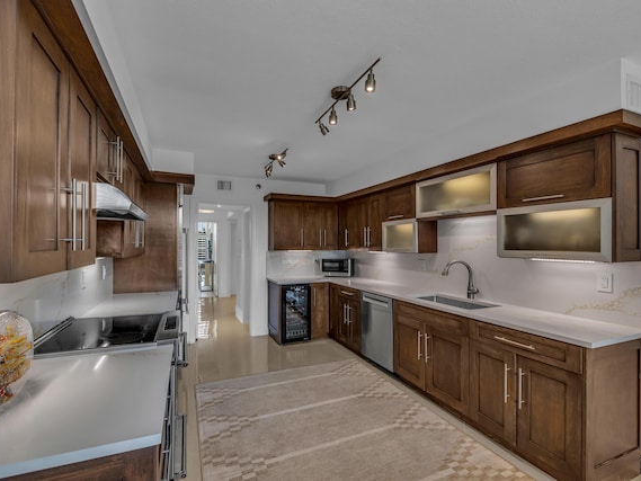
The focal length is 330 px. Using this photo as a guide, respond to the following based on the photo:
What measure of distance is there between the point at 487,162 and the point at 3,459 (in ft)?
10.5

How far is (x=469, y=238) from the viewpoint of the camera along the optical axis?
3.45m

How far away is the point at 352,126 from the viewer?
3107 millimetres

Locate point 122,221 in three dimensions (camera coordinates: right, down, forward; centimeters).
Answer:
(-142, -14, 235)

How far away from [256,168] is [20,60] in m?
3.80

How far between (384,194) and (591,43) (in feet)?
8.43

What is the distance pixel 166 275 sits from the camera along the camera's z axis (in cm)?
369

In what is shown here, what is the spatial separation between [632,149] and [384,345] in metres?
2.68

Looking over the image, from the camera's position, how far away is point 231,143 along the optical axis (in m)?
3.53

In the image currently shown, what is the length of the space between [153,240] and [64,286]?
162 cm

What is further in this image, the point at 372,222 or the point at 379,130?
the point at 372,222

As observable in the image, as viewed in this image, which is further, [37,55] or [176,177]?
[176,177]

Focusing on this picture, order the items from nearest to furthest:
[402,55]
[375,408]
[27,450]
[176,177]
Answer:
1. [27,450]
2. [402,55]
3. [375,408]
4. [176,177]

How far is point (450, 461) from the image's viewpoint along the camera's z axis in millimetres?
2291

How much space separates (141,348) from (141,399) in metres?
0.65

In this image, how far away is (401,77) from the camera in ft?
7.18

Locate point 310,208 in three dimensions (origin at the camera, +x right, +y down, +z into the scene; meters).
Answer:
(-0.17, -0.51, 5.29)

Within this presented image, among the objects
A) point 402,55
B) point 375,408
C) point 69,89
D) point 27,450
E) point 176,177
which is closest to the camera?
point 27,450

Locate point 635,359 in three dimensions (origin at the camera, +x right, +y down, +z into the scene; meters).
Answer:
(1.99, 0.75, 2.14)

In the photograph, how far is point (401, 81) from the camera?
225 centimetres

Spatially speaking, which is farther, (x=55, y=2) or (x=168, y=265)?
(x=168, y=265)

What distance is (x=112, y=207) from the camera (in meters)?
1.52

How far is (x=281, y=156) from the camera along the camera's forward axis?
384 centimetres
